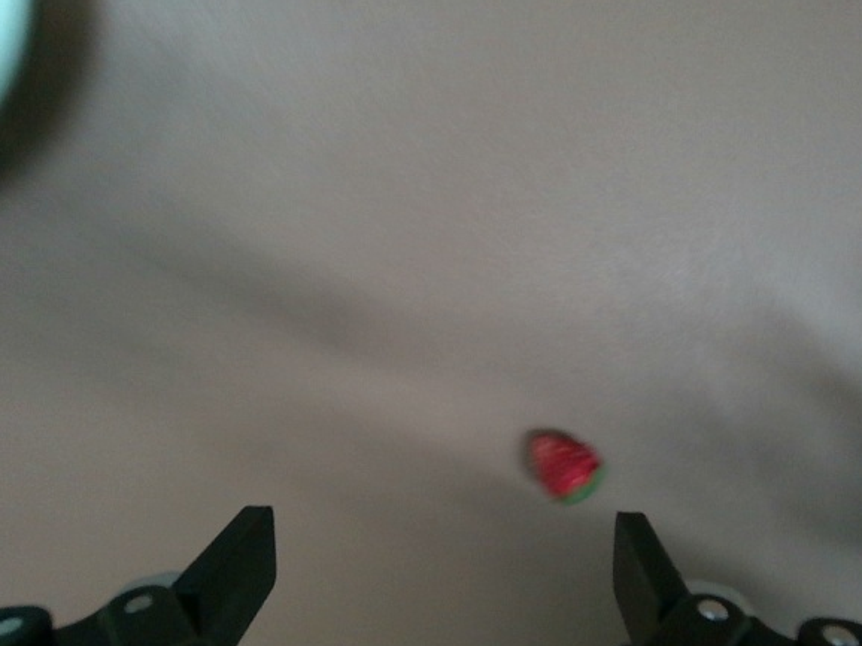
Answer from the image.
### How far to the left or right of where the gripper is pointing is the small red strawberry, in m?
Right by 0.054 m

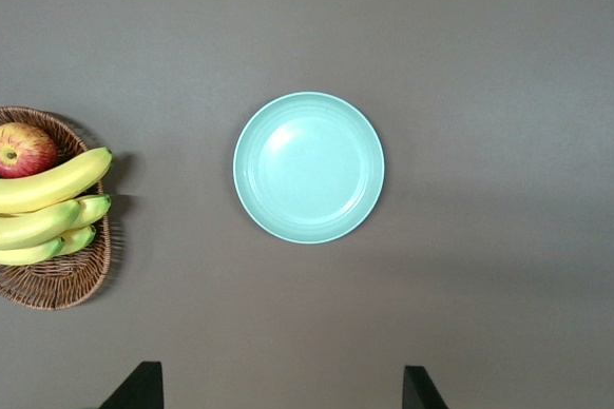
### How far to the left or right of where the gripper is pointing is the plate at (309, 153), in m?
Right by 0.010 m

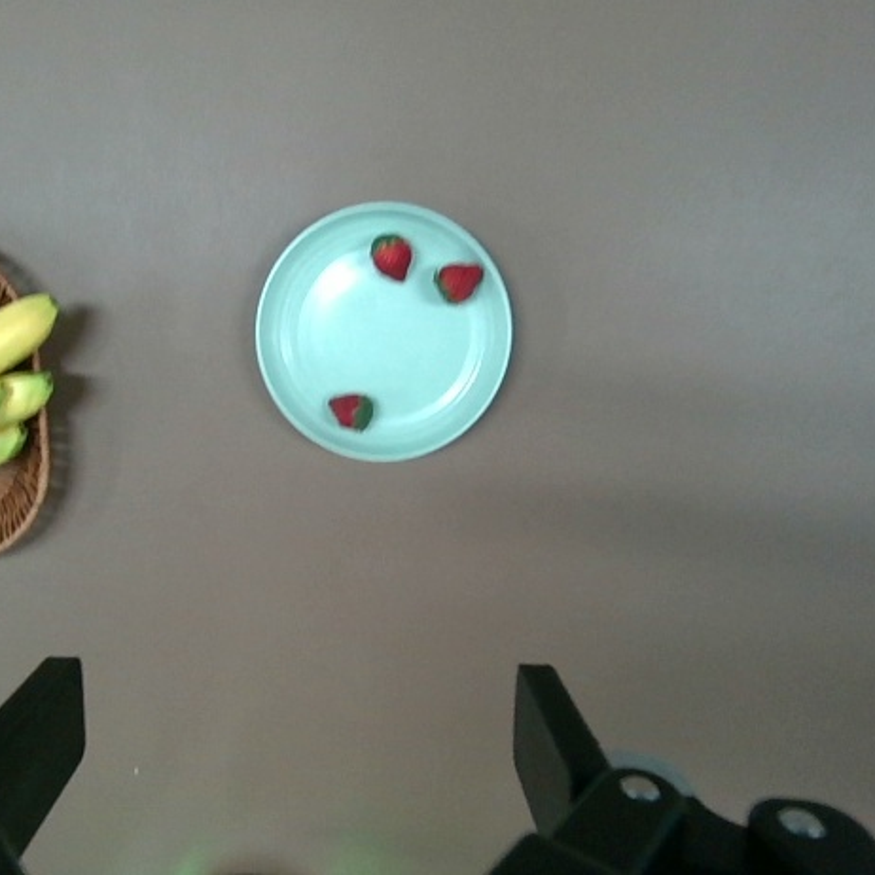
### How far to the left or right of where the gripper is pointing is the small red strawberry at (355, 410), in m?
Right by 0.016 m

